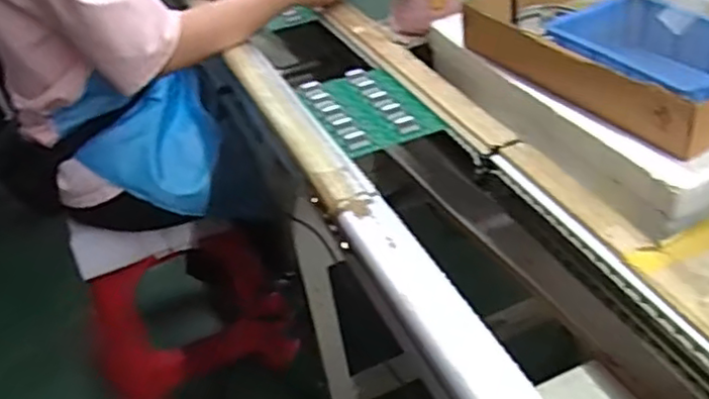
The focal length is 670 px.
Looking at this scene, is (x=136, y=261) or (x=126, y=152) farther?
(x=136, y=261)

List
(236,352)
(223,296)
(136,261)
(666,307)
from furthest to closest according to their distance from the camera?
(223,296), (236,352), (136,261), (666,307)

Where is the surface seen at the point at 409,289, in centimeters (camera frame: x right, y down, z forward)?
(4.6, 7.4, 54.7)

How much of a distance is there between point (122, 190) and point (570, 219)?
2.487 ft

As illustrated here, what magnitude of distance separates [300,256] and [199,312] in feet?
2.111

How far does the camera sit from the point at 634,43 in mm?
744

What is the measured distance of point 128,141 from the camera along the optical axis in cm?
109.7

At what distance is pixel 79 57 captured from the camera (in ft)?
3.235

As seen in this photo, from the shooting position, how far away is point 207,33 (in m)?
0.972

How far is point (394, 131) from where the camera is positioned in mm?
778

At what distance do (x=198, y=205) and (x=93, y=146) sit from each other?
0.184 meters

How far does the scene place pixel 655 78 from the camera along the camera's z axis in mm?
598

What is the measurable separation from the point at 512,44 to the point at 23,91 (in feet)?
2.564

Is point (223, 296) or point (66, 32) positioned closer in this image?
point (66, 32)

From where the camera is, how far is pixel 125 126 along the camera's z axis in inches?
43.25

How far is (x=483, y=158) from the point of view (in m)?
0.715

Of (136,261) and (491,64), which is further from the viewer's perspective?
(136,261)

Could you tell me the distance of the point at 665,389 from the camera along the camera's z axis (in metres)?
0.559

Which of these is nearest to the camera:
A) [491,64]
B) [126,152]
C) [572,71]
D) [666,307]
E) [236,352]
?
[666,307]

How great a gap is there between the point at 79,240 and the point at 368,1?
0.656m

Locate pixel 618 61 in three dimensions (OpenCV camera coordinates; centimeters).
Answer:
(25.5, -13.3, 63.6)

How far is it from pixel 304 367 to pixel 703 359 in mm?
1038

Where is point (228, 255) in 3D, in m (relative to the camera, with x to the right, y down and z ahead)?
(-0.289, 0.131, 1.570)
